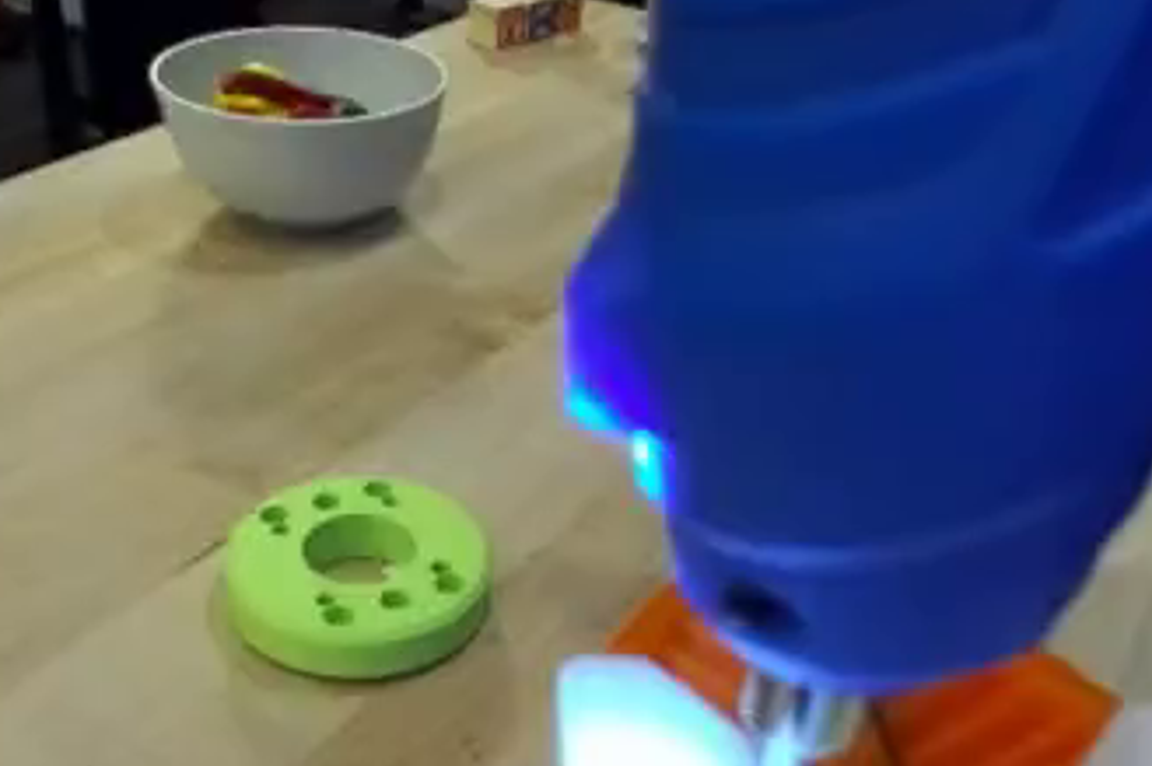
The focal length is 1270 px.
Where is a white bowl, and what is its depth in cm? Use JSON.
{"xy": [292, 169], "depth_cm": 61.3}
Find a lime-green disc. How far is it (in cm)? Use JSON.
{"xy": [355, 554], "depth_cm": 44.2}
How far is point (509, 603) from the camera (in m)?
0.44
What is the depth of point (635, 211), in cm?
11.0
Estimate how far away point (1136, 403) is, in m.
0.11
